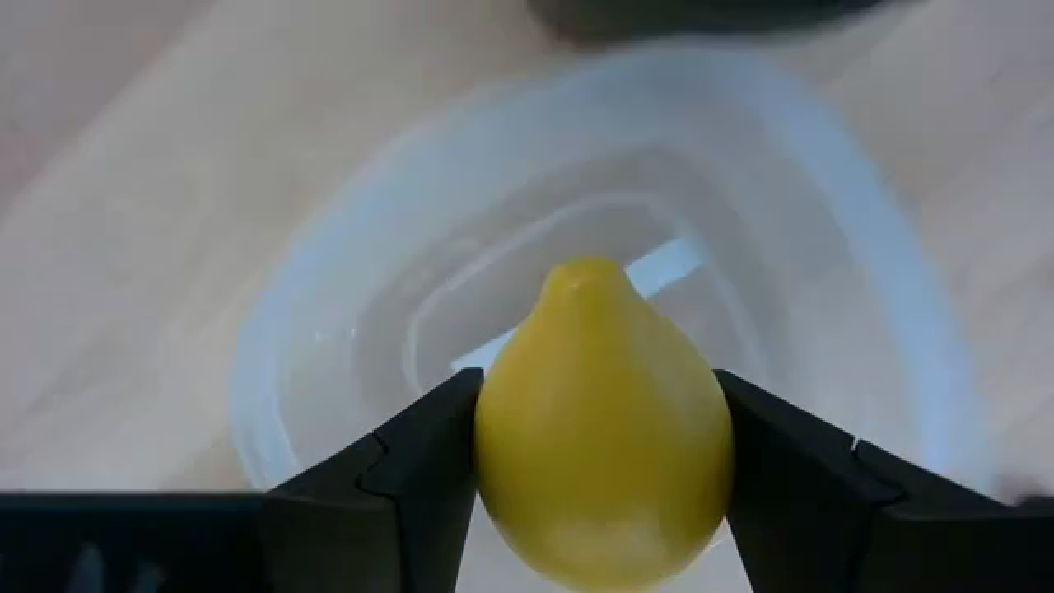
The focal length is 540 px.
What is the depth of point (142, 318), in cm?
17.0
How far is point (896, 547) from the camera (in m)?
0.051
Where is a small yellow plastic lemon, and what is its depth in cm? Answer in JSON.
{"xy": [601, 422], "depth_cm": 8.0}
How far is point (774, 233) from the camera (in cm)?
17.6
